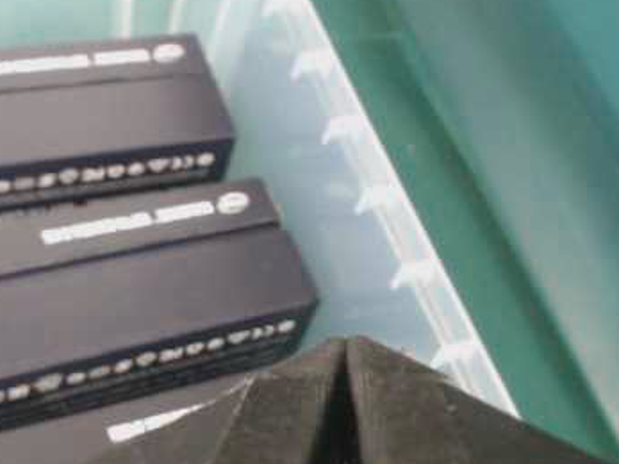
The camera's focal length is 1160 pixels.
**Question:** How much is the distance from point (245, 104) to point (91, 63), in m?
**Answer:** roughly 0.058 metres

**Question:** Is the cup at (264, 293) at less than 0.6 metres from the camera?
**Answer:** no cup in this image

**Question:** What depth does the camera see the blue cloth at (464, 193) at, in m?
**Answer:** no blue cloth in this image

